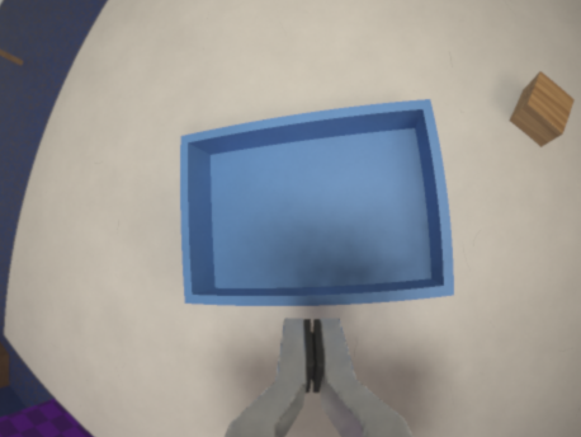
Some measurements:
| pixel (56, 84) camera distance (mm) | 1304 |
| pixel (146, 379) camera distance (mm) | 224 |
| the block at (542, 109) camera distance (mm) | 141 |
